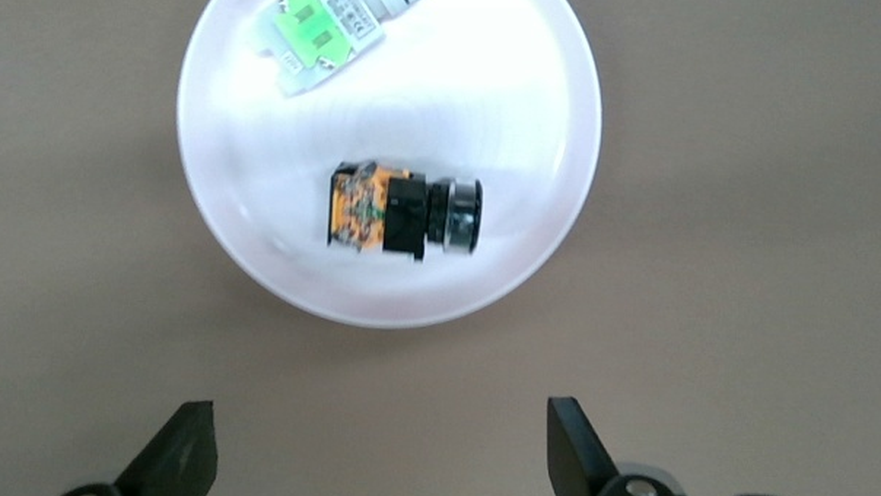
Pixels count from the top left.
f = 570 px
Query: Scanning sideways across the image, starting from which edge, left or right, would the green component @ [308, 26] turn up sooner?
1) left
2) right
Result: 1
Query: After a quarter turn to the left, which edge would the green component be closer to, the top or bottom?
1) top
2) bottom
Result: 2
